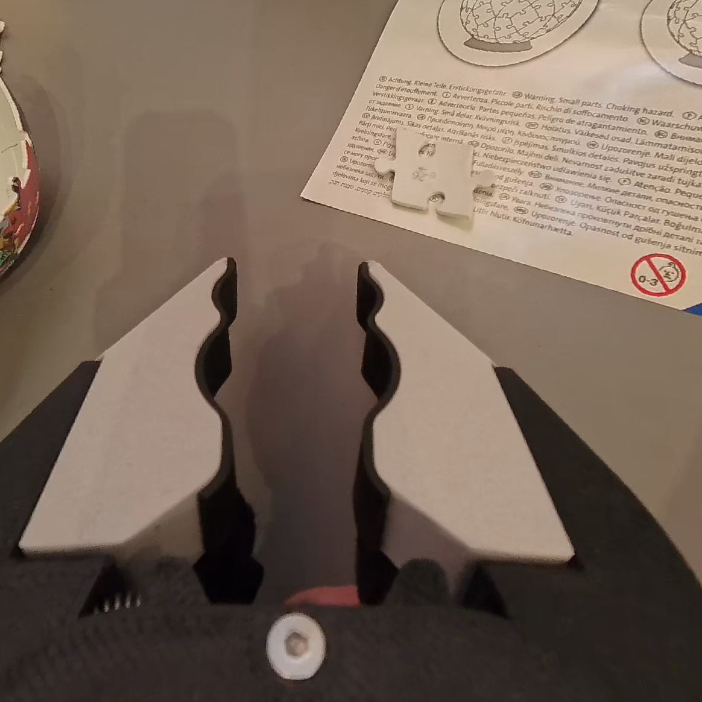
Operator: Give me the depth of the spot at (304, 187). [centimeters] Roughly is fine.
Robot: 17 centimeters
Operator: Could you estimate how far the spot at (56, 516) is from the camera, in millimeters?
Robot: 63 millimeters
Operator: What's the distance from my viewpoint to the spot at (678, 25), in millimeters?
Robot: 154 millimeters
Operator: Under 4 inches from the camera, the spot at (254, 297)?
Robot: no
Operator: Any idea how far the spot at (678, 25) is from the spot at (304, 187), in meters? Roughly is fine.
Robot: 0.12 meters
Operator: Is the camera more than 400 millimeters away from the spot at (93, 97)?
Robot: no
